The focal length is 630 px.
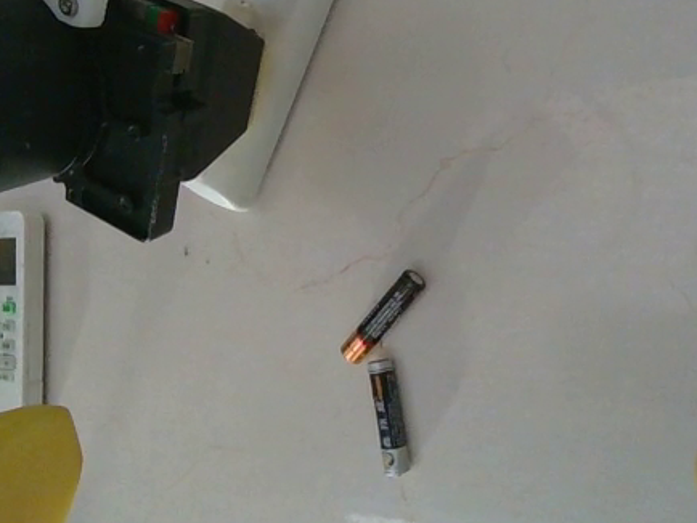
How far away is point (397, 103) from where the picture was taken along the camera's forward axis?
0.248 m

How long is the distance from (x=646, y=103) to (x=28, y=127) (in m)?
0.183

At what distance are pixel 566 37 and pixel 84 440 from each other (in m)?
0.307

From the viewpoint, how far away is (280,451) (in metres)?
0.279

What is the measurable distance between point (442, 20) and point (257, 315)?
5.82 inches

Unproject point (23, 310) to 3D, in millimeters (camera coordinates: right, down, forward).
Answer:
(-175, 26, 350)

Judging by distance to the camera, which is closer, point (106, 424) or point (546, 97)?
point (546, 97)

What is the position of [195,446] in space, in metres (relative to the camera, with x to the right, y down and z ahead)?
(-0.071, 0.086, 0.305)

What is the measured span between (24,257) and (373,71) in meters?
0.223

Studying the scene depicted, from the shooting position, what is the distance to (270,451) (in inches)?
11.08

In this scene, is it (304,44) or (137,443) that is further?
(137,443)

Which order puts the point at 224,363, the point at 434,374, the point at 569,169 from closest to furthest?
the point at 569,169 < the point at 434,374 < the point at 224,363

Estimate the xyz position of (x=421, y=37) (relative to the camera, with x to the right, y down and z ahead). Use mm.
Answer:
(29, -88, 242)

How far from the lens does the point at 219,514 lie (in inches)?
11.70

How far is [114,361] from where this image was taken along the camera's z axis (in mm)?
335

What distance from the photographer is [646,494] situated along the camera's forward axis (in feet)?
0.663

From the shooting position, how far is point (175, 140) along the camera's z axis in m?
0.178

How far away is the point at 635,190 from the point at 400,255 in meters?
0.089

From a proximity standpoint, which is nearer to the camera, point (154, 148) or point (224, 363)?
point (154, 148)

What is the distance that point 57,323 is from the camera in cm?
35.9

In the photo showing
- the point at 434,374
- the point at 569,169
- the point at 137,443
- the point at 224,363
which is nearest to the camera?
the point at 569,169

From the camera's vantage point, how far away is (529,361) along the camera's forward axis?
0.221 meters

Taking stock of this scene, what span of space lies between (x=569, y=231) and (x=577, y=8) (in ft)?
0.257
